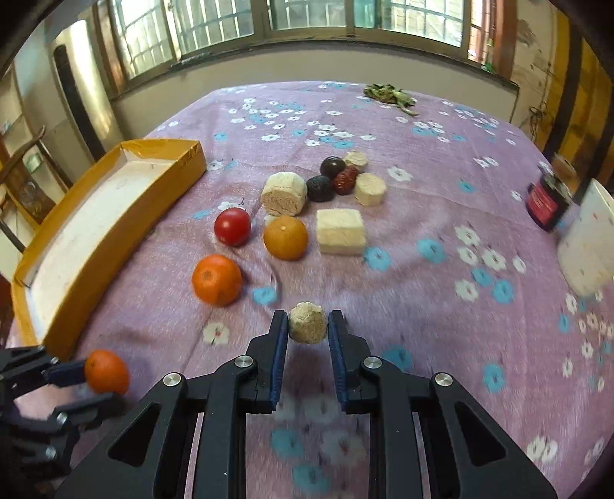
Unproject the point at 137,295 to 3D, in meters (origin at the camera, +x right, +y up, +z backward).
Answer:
(-0.146, -0.034, -0.167)

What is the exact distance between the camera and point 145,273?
18.0 centimetres

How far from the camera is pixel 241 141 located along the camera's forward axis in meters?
0.30

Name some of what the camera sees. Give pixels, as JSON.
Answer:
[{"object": "white cup", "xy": [589, 246]}]

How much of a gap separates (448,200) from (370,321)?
0.16 m

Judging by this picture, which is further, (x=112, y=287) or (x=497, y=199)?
(x=497, y=199)

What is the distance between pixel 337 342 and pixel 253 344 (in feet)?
0.12

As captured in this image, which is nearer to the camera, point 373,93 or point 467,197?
point 467,197

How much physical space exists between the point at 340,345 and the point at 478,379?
0.374ft

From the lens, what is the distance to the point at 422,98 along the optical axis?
405 mm

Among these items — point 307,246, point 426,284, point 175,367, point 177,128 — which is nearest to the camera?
point 175,367

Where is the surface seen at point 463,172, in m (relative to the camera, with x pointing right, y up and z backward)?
(0.202, 0.107, -0.236)

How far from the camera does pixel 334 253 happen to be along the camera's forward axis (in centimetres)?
17.0

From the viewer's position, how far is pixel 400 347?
132 mm

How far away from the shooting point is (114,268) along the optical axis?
0.18 metres

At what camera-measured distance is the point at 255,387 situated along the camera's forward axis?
0.225 ft

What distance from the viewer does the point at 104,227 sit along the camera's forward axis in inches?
8.82

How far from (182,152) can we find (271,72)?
1.09m
